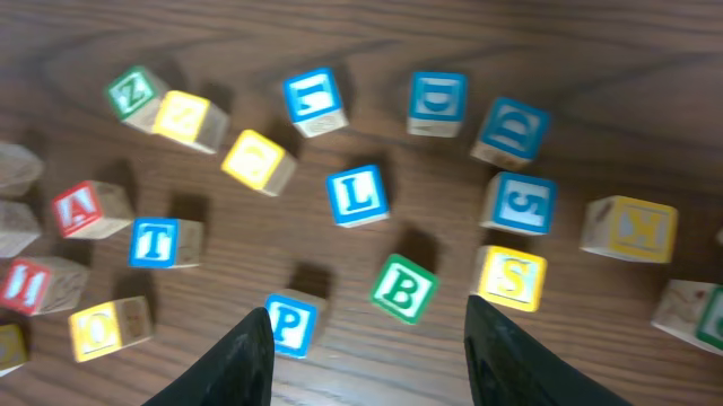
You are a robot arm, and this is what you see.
Question: To get the K-sided block at (x=515, y=125) out of the picture by the longest sideways route, do I slide it right or left?
Answer: left

Question: Hit the K-sided block at (x=515, y=125) sideways toward the farthest side edge of the frame. Which way is that, right or left?
Answer: left

